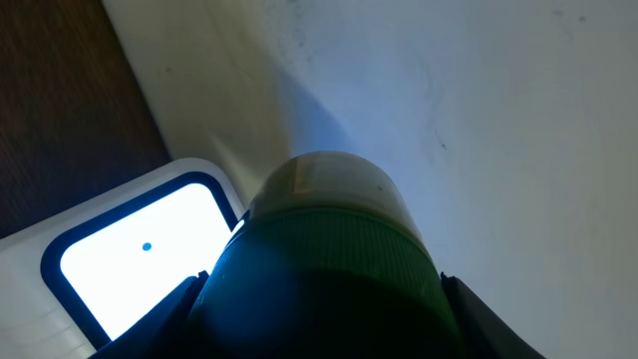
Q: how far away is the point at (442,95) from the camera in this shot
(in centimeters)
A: 15.1cm
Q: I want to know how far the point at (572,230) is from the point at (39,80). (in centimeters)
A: 30.1cm
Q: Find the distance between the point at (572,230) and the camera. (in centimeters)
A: 14.6cm
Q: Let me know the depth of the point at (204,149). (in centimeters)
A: 23.7cm
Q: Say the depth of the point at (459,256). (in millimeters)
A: 175mm
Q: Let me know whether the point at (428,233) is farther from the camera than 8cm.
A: yes
